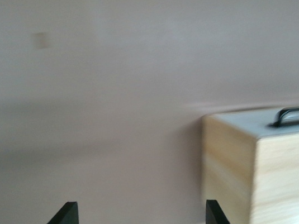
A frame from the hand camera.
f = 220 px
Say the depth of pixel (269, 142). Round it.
14 inches.
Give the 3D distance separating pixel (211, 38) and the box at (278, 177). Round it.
13 inches.
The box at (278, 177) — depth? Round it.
15 inches.
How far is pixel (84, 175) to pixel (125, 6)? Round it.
15 inches.
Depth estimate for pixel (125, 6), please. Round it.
18 inches.
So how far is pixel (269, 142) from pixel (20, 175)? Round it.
20 inches.
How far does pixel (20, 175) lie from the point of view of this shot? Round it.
19 inches.
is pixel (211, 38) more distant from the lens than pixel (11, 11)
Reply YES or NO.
YES.
